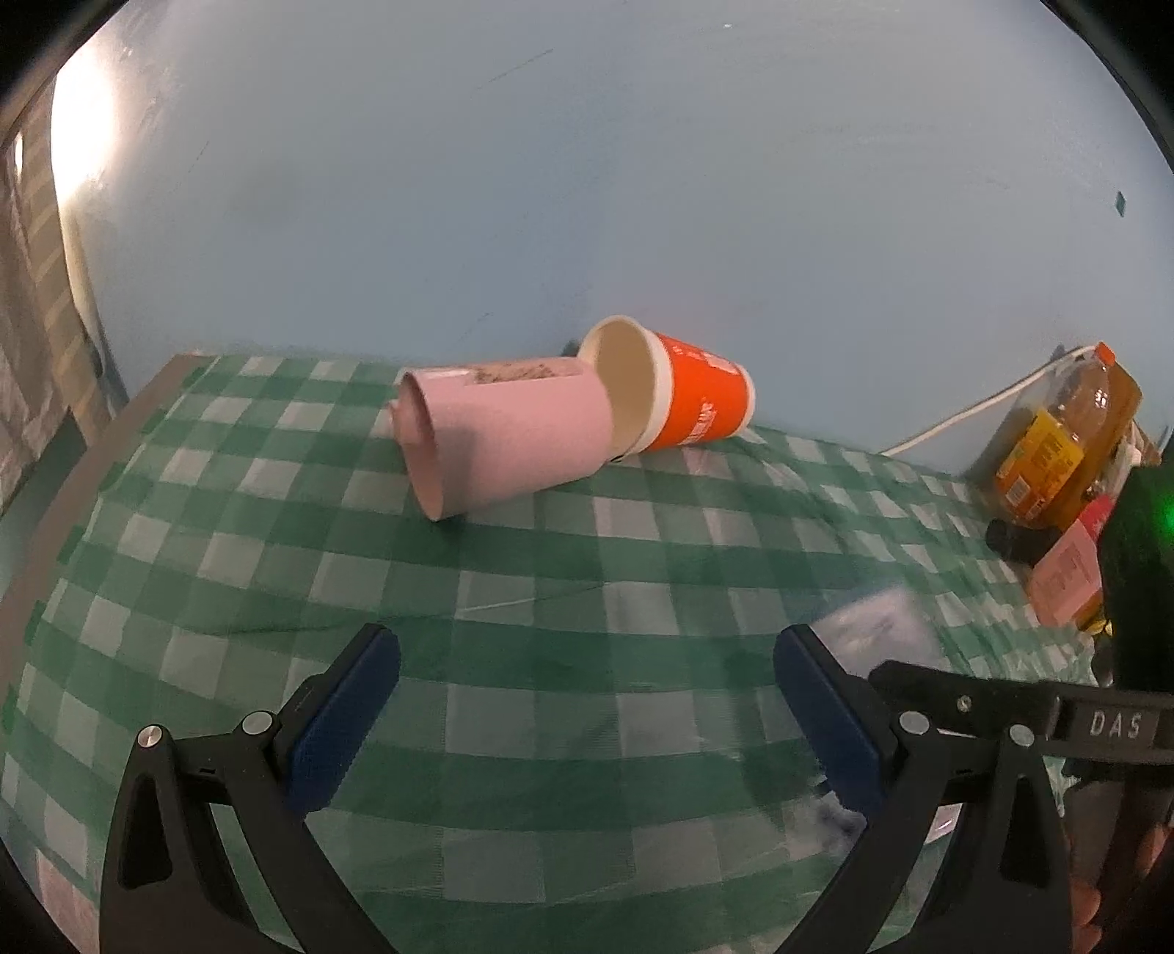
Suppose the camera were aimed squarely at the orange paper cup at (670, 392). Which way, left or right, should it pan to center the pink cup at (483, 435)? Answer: left
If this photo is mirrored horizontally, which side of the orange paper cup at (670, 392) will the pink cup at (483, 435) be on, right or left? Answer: right
